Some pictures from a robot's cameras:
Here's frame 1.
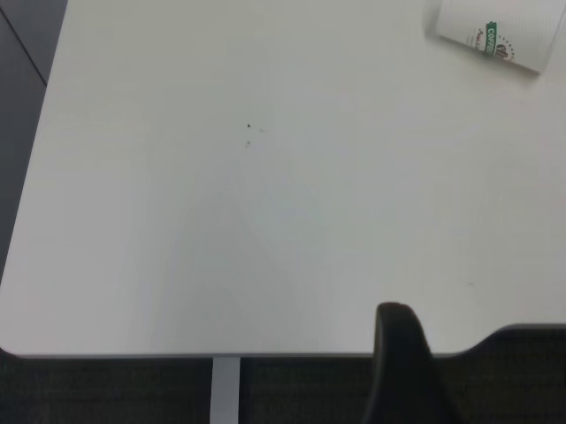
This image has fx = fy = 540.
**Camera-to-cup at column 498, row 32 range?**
Roughly 55.1 cm.

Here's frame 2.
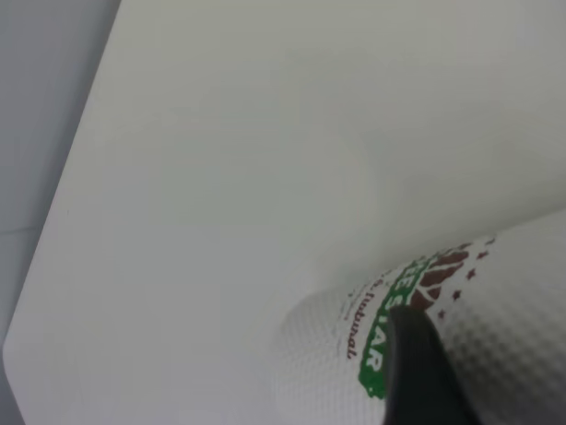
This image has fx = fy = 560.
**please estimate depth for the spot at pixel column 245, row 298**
Roughly 29.9 cm.

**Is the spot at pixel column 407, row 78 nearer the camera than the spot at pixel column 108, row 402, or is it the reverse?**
The spot at pixel column 407, row 78.

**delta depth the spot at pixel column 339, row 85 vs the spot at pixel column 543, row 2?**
Roughly 5.8 cm.

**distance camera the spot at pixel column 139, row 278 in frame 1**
Roughly 49.1 cm.

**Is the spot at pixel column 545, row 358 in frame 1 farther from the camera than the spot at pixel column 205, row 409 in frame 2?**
Yes.

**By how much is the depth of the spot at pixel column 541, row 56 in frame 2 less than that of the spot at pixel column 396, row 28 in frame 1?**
43.9 cm.

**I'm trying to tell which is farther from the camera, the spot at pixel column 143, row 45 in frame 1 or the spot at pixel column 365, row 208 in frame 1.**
The spot at pixel column 143, row 45 in frame 1.

